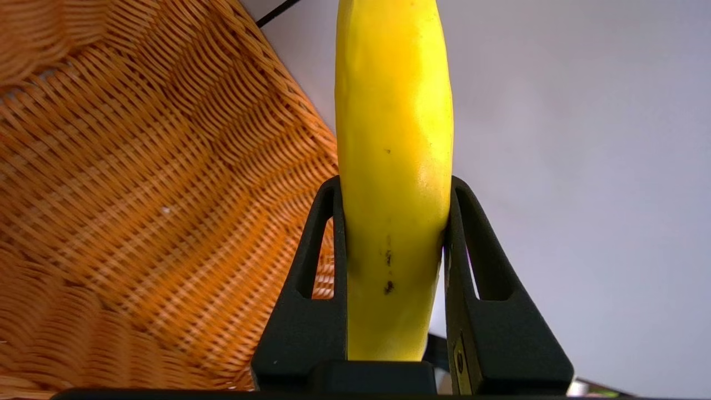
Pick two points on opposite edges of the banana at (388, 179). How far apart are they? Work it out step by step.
Physical span ~ 3.1 cm
Endpoints: (341, 181), (450, 177)
Span in pixels = sqrt((450 - 341)**2 + (181 - 177)**2) = 109 px
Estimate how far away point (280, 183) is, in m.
0.27
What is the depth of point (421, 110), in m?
0.09
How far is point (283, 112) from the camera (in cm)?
22.3
